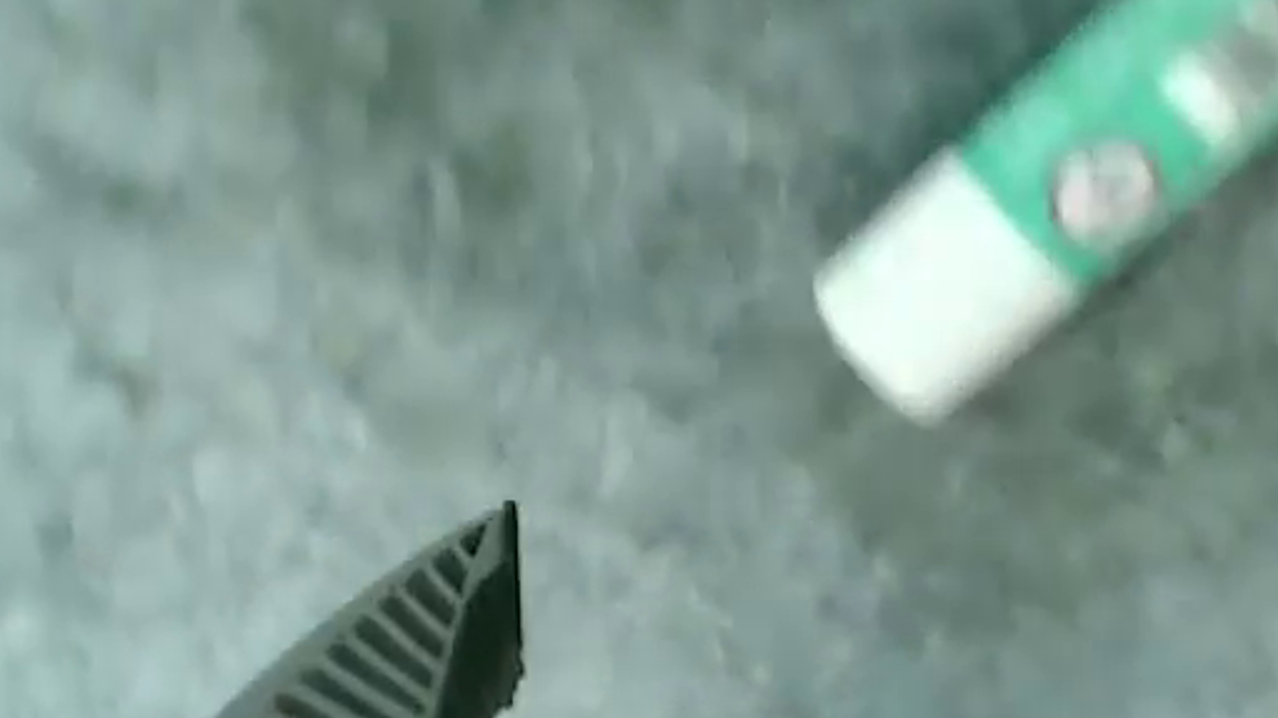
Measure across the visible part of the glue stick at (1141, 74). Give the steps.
Physical size ≈ 2.2 cm
Edges: (1088, 18), (1232, 171)
Apparent size = √((1232 − 1088)² + (171 − 18)²) = 210 px
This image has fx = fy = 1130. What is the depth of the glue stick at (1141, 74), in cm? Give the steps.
Distance from the camera = focal length × physical size / apparent size = 1130 × 2.2 / 210 = 11.8 cm
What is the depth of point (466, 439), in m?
0.150
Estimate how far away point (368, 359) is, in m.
0.141
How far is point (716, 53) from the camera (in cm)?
12.3
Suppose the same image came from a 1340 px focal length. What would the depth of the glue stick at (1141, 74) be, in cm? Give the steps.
Distance from the camera = focal length × physical size / apparent size = 1340 × 2.2 / 210 = 14.0 cm
